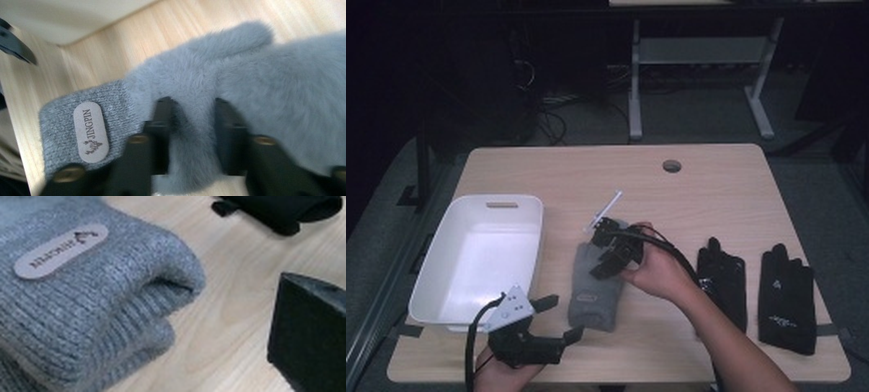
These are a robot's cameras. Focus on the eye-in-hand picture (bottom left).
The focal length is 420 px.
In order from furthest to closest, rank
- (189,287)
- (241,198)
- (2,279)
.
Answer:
1. (241,198)
2. (189,287)
3. (2,279)

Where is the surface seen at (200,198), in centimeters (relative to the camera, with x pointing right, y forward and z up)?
(1.9, 32.0, 7.2)

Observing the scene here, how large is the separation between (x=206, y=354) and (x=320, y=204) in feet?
0.59

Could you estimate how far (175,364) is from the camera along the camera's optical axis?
8.29 inches

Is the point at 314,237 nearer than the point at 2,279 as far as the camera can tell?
No

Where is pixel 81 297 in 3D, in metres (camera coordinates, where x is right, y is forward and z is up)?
(-0.028, 0.127, -0.001)

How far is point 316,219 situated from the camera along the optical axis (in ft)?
1.13

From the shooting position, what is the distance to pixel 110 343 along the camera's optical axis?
5.73 inches

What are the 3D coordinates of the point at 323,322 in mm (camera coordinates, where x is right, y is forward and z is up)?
(29, 91, -5)

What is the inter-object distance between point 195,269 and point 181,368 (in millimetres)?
66

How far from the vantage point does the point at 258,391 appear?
0.711ft

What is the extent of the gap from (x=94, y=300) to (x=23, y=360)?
0.094 feet

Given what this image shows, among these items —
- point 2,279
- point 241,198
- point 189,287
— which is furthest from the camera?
point 241,198

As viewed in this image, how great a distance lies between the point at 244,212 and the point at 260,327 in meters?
0.11

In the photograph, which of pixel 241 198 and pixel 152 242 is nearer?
pixel 152 242

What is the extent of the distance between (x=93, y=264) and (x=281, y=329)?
62mm

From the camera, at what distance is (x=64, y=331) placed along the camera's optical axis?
4.76 inches

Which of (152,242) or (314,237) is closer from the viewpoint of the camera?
(152,242)

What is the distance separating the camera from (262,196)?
1.055 ft

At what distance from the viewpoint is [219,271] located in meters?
0.27

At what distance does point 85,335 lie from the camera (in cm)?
12.3

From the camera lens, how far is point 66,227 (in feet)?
0.49
